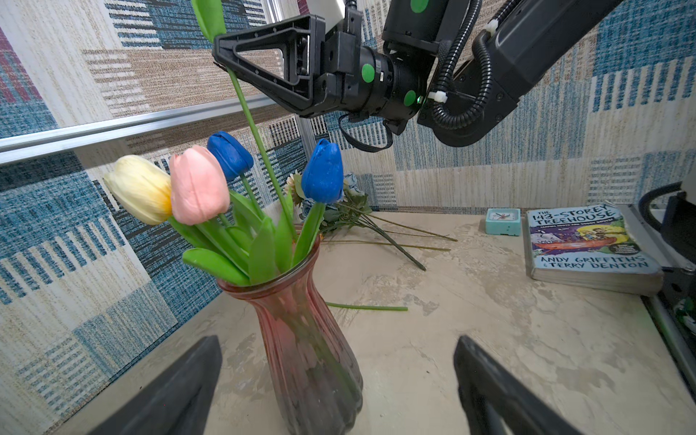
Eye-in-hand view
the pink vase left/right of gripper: Left
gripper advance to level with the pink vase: 88mm
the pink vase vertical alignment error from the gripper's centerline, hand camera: 155mm down
